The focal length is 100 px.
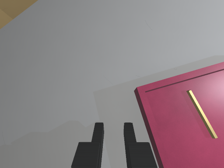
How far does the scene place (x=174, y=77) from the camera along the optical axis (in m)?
0.115

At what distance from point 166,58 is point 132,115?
106 mm

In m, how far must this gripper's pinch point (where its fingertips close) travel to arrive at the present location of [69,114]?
0.078

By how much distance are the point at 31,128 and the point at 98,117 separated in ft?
0.381

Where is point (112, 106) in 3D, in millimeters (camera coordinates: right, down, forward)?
(0, 35, 156)

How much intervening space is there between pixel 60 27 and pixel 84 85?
129 mm

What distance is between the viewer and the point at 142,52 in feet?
0.544

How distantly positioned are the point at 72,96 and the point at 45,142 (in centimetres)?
8.3

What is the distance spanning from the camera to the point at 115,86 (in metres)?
0.161

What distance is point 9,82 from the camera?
18.9 cm

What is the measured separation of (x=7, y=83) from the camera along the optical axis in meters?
0.189

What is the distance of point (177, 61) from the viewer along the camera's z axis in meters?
0.156

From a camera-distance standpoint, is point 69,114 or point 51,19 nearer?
point 69,114

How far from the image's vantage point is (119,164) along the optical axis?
0.140 metres

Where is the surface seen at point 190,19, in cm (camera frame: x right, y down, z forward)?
(13.1, -10.8, 16.6)

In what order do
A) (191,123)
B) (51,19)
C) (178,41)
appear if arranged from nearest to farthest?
1. (191,123)
2. (178,41)
3. (51,19)

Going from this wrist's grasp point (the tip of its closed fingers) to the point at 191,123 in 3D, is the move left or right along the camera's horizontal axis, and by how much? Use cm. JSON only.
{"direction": "right", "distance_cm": 10.6}

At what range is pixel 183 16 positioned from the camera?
0.168 metres

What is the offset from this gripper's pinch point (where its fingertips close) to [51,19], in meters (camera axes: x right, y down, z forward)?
(-0.126, -0.188, 0.072)

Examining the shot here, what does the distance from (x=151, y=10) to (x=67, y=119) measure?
0.237 meters

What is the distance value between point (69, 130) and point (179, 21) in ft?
0.832

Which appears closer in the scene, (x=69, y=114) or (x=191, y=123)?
(x=191, y=123)

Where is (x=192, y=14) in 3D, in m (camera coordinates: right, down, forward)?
(0.135, -0.117, 0.167)

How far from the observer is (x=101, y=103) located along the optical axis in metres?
0.159

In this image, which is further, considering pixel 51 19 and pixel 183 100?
pixel 51 19

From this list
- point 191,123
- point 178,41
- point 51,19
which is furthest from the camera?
point 51,19
